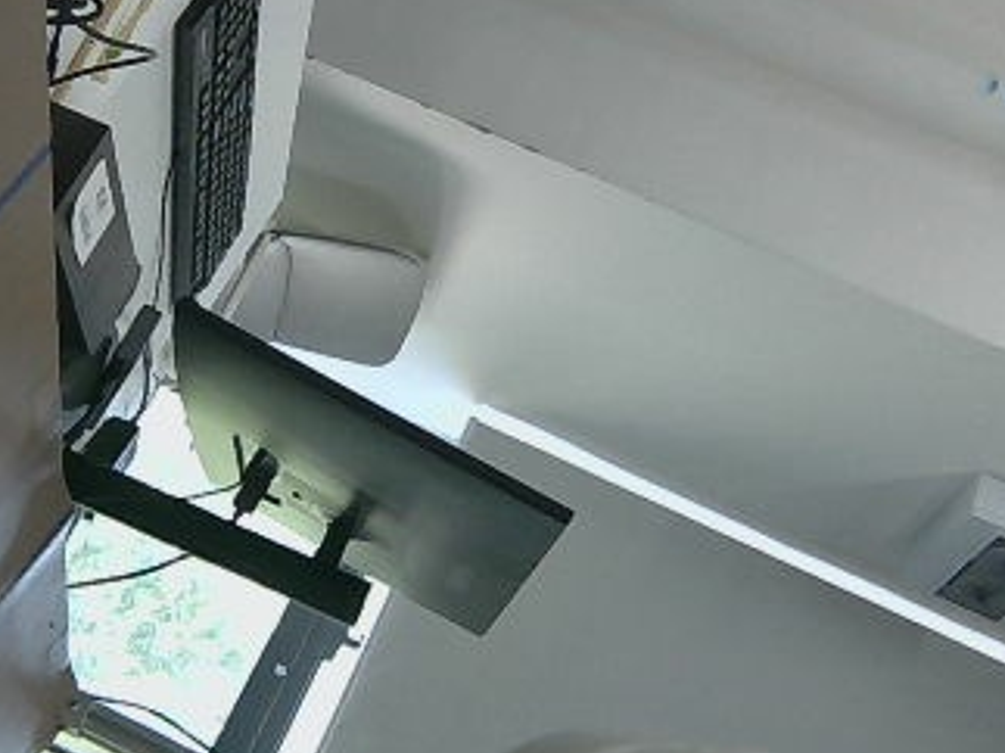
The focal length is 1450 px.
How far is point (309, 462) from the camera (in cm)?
114.0
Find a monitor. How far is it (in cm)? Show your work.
Location: (434, 524)
Edges: (178, 387), (525, 577)
Size in the image = √((525 − 178)² + (577 − 387)²) = 396 px
Actual size ≈ 31.4 cm
Depth = focal length × actual size ÷ size in the image = 1450 × 31.4 ÷ 396 = 115.0 cm
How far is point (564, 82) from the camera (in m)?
2.445
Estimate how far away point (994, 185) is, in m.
2.380
